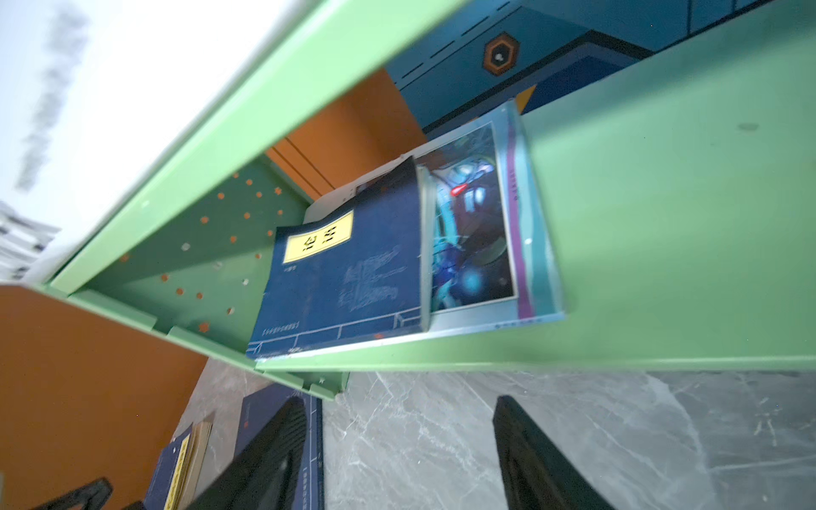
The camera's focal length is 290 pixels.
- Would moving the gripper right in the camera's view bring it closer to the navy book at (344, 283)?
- no
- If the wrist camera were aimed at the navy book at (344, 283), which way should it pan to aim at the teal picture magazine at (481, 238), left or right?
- right
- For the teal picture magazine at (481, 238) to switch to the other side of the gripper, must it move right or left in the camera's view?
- left
